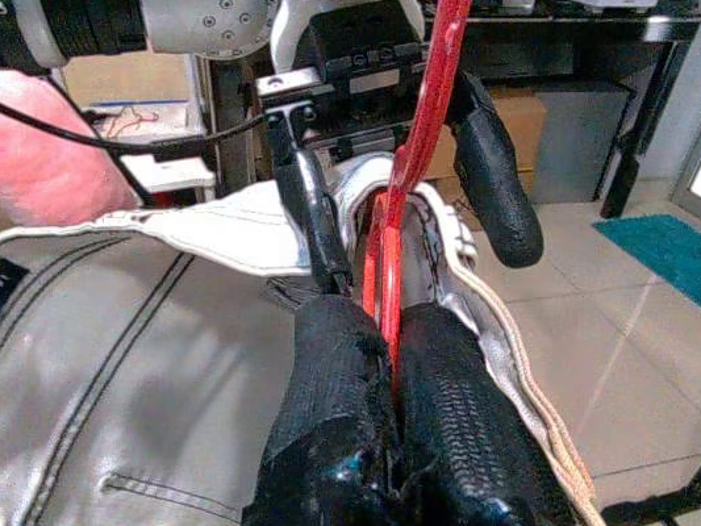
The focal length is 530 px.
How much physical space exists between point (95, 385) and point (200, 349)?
0.041 m

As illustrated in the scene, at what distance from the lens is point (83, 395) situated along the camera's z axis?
0.197m

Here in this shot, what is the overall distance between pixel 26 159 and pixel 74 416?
0.821 metres

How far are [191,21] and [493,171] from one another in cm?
17.7

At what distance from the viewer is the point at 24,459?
0.191m

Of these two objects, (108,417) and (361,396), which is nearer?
(361,396)

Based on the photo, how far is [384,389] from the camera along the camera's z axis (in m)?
0.067

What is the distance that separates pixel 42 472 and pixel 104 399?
0.034m

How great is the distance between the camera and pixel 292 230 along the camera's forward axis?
0.602 feet

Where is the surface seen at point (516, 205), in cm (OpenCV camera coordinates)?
(5.4, -1.8, 17.3)

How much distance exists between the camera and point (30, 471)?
19.2cm

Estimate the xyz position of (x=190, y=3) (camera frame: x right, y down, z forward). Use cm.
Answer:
(-7.9, -12.7, 25.9)

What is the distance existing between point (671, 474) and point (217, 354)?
3.593 feet

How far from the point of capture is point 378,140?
21.6cm

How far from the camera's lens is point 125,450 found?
0.203 metres

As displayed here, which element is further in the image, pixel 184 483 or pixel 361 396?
pixel 184 483

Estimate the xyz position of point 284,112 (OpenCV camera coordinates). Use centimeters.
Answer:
(-2.6, -5.8, 20.5)

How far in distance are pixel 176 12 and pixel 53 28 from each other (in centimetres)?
6.0

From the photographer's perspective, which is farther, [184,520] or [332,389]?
[184,520]

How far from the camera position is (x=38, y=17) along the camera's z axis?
9.82 inches

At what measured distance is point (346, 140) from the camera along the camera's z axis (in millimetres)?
212
